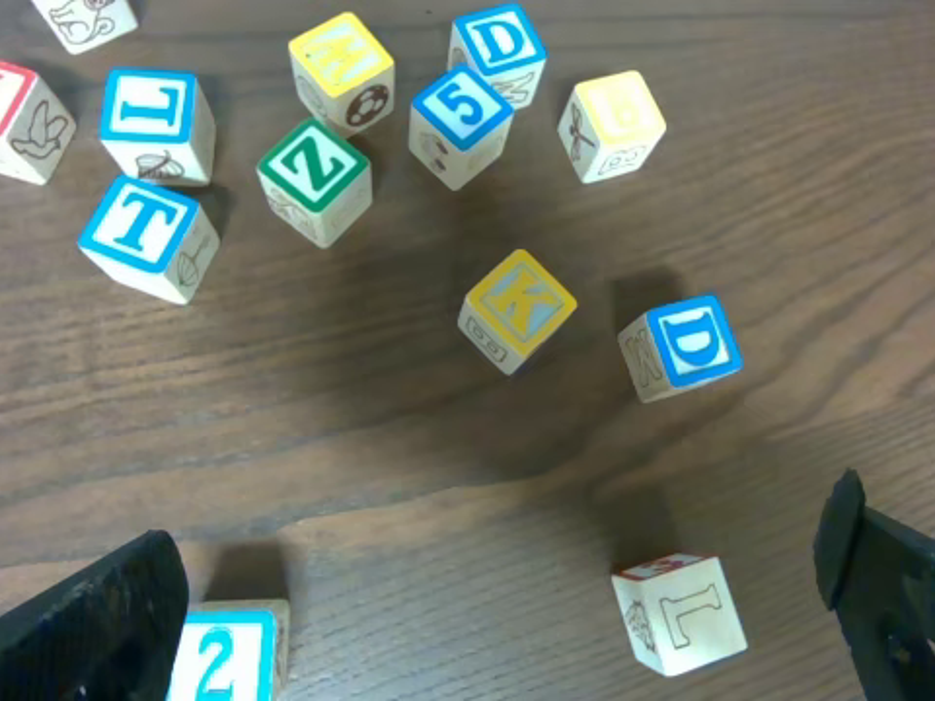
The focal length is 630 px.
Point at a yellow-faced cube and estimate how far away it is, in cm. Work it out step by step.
Position in the image: (614, 127)
Edge pixels: (566, 145), (657, 105)
Span in the image = √((657 − 566)² + (145 − 105)²) = 99 px
Actual span ≈ 4.0 cm
Distance from the camera = focal length × actual span / span in the image = 630 × 4.0 / 99 = 25.5 cm
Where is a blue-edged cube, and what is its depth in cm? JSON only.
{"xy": [150, 242], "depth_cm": 21.0}
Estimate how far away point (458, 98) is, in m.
0.244
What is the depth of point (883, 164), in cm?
30.9
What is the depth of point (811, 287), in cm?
28.3
